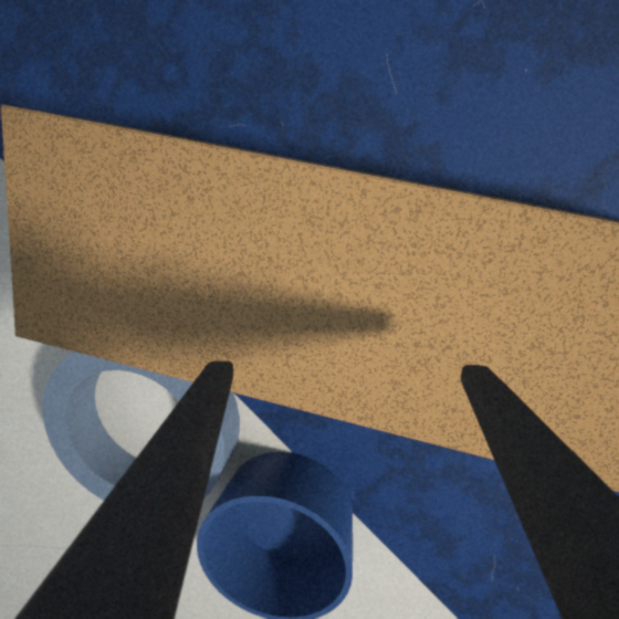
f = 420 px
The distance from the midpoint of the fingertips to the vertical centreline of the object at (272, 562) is 14.3 cm.
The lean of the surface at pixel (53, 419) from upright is 90°.
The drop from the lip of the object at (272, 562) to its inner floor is 3.4 cm.
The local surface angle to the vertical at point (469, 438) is 90°.
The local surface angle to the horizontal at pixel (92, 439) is 90°.
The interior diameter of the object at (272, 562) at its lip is 7.5 cm.
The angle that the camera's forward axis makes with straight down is 21°.
